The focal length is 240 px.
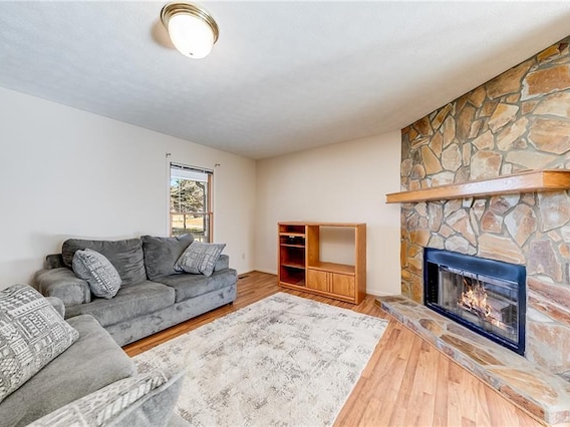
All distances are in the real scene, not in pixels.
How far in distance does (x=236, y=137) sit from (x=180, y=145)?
0.89m

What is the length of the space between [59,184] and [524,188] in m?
4.13

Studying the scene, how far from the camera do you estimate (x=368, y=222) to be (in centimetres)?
364

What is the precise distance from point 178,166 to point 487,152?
3.76m

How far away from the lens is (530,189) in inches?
66.4

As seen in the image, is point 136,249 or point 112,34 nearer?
point 112,34

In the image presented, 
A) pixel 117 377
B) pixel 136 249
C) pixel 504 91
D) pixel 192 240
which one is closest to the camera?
pixel 117 377

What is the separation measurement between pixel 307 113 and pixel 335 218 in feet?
6.01

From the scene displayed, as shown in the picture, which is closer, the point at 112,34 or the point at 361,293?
the point at 112,34

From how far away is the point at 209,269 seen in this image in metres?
2.89

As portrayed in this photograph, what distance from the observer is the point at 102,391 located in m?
0.58

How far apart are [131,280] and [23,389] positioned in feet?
5.60

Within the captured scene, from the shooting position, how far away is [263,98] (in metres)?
2.39

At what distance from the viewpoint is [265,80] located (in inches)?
81.3

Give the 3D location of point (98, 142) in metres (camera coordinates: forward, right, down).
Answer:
(2.73, -2.24, -0.85)

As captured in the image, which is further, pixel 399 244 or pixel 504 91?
pixel 399 244

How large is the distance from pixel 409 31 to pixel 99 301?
315 cm

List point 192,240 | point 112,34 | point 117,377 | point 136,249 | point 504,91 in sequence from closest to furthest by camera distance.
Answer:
1. point 117,377
2. point 112,34
3. point 504,91
4. point 136,249
5. point 192,240

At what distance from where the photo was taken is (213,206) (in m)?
4.12

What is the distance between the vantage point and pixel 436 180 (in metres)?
2.77

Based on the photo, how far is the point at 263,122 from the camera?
118 inches

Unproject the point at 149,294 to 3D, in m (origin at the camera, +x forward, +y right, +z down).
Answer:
(2.26, -1.34, 0.79)

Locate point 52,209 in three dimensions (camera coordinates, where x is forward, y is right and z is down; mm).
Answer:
(2391, -2461, -37)
